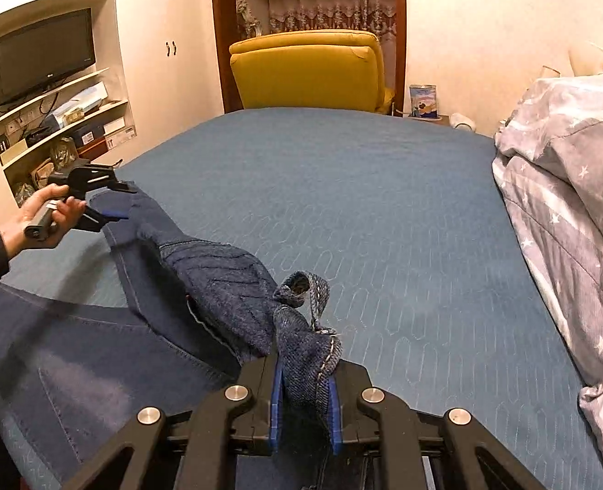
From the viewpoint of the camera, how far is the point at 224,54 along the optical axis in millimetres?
2071

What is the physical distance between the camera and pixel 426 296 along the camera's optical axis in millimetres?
389

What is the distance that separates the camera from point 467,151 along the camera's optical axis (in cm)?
93.2

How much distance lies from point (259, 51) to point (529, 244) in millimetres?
1522

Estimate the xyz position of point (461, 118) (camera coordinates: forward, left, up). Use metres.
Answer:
(1.527, -1.055, 0.869)

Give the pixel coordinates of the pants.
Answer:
(227, 287)

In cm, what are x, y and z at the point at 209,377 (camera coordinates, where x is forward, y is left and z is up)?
(29.0, 10.9, -15.3)

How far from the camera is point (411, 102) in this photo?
164.3 cm

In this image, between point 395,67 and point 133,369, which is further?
point 395,67

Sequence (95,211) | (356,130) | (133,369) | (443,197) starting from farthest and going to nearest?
(356,130) > (443,197) > (95,211) > (133,369)

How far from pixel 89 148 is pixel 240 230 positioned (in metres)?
1.607

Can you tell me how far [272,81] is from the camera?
1.386 metres

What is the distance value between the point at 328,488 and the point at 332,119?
1.314 meters

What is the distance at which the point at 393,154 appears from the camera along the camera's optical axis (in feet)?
2.786

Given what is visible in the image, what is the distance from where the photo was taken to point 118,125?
152.5 centimetres

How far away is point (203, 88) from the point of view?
2.137m

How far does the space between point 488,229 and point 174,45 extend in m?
2.406

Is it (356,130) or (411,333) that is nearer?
(411,333)
